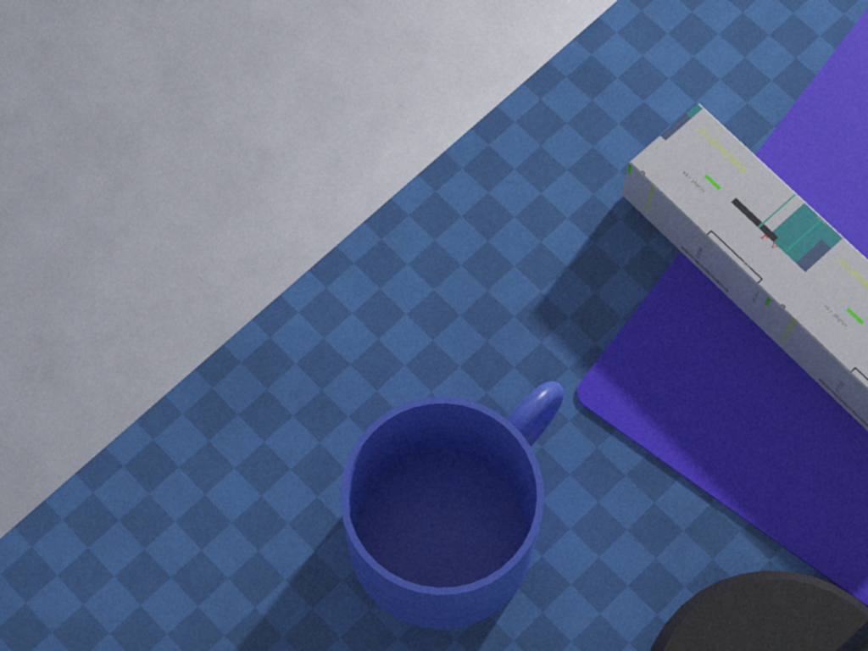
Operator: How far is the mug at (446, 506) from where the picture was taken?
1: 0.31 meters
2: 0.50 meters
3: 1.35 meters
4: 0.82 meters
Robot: 4
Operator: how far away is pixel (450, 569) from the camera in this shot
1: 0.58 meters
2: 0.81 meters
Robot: 2
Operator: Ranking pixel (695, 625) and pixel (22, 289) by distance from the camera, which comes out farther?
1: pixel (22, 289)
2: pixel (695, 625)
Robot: 1
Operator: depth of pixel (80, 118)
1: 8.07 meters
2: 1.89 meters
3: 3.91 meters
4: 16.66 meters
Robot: 2
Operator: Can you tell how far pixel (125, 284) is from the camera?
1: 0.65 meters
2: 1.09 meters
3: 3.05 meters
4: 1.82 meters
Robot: 4
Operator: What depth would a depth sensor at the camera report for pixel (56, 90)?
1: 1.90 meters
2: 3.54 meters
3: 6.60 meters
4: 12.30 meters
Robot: 1
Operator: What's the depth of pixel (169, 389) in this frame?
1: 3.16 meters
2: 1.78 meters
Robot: 2
